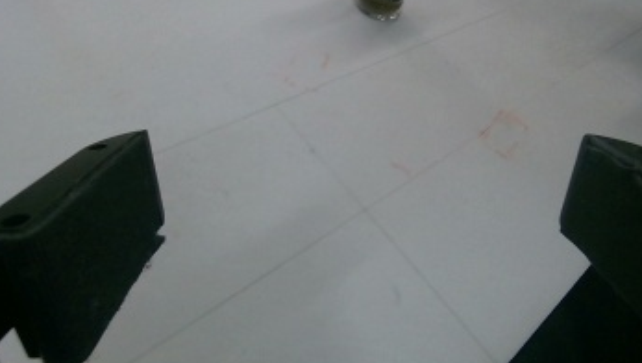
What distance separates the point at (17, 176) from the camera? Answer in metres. roughly 0.206 metres
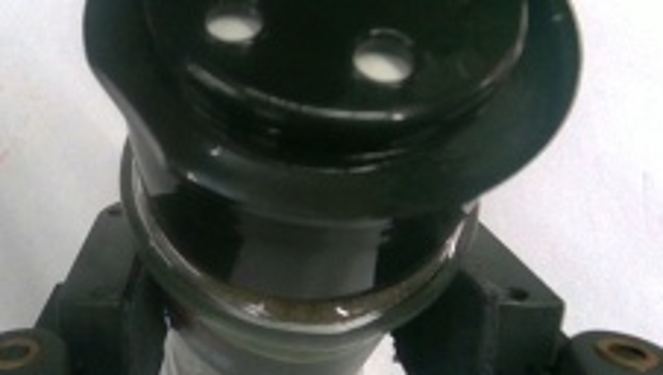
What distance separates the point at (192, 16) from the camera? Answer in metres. roughly 0.044 metres
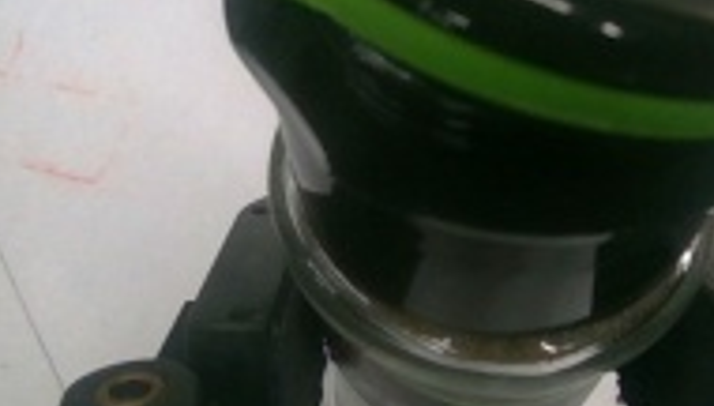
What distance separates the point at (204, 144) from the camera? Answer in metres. roughly 0.187 metres
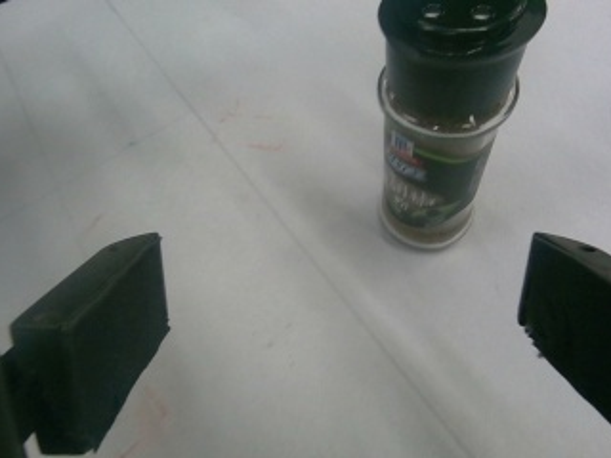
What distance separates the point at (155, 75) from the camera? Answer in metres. roughly 0.279 metres
